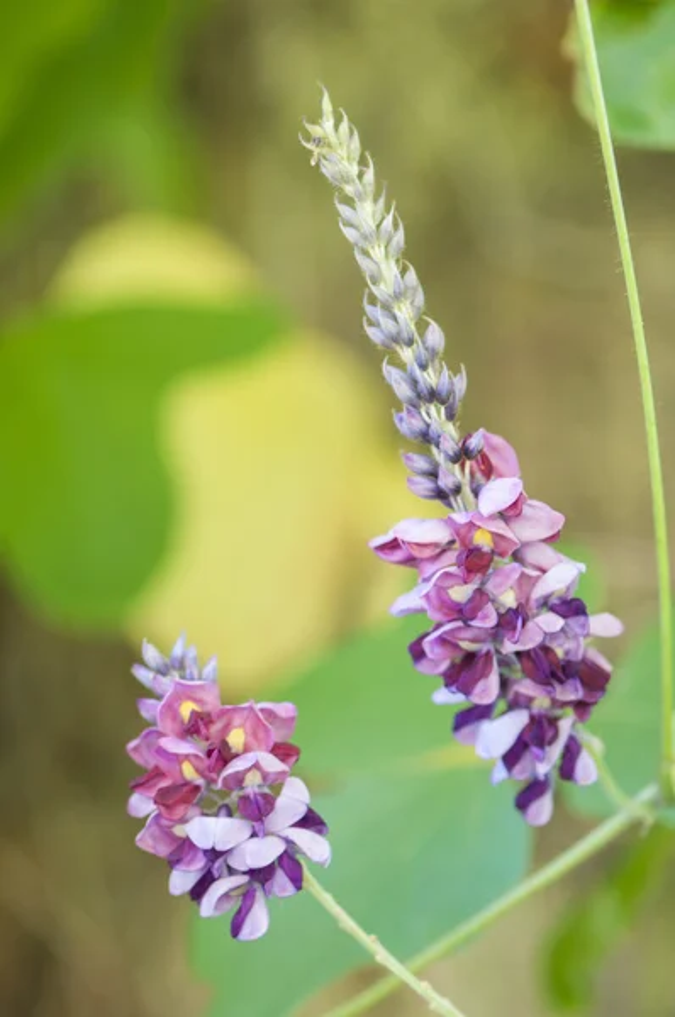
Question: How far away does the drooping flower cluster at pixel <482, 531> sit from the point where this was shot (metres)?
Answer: 0.315 m

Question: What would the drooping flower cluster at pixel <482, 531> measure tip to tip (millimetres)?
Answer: 136 mm

